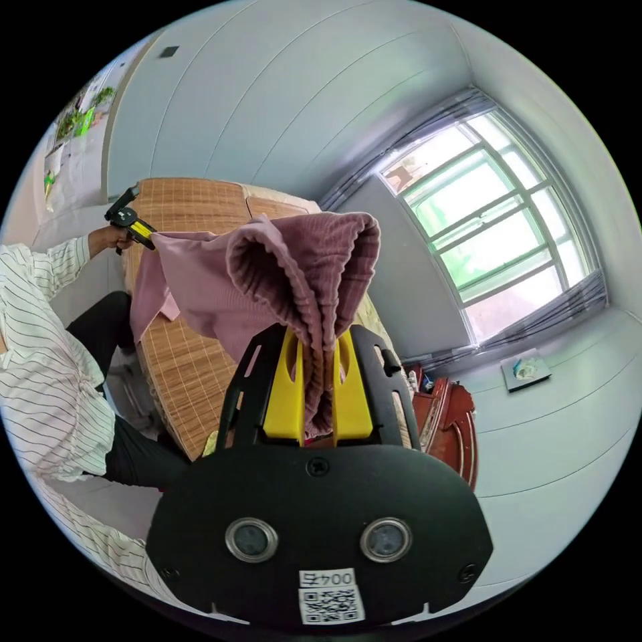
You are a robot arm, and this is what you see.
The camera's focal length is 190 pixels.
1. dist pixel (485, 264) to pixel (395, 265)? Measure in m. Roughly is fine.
1.4
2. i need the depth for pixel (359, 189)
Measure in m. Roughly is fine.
2.5
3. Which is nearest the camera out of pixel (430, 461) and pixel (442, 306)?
pixel (430, 461)
